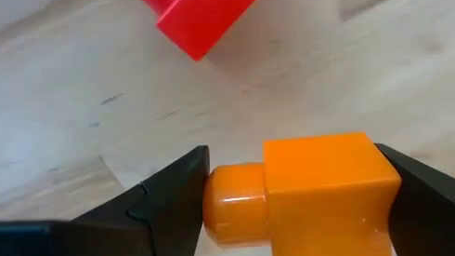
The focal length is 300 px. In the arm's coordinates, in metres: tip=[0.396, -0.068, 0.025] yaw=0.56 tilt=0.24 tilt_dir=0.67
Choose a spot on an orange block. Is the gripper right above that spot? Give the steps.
Orange block: pixel (316, 187)
Spot straight below the gripper: (292, 156)
Error right in the image ~ -0.002 m
Error up in the image ~ 0.005 m (as if seen from straight overhead; perspective puts the point's pixel below the landing spot)
Image right, in the arm's axes = (cos(yaw), sin(yaw)) = (cos(0.56), sin(0.56)) = (0.847, 0.531)
Image up, in the arm's axes = (-sin(yaw), cos(yaw)) = (-0.531, 0.847)
Move = error right * image right + error up * image up = -0.002 * (0.847, 0.531) + 0.005 * (-0.531, 0.847) = (-0.004, 0.003) m
Target = tip + move = (0.396, -0.068) + (-0.004, 0.003) = (0.392, -0.065) m
Length of the move = sqrt((-0.004)**2 + 0.003**2) = 0.005 m
Lined up (within 0.02 m)? 0.005 < 0.02, so yes
